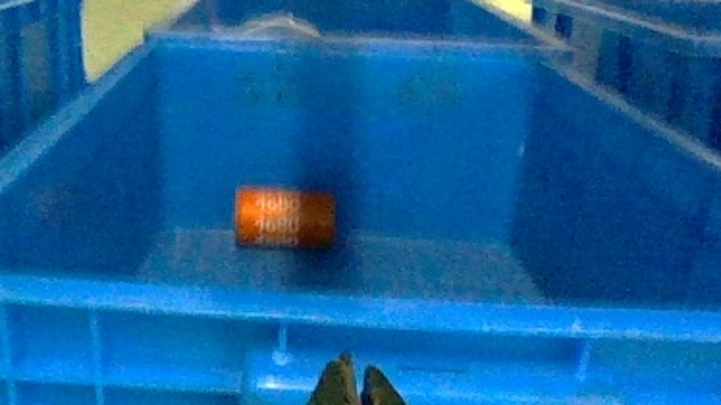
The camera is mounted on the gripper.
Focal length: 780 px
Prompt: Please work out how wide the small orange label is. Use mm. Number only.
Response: 44

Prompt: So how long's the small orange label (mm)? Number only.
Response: 77

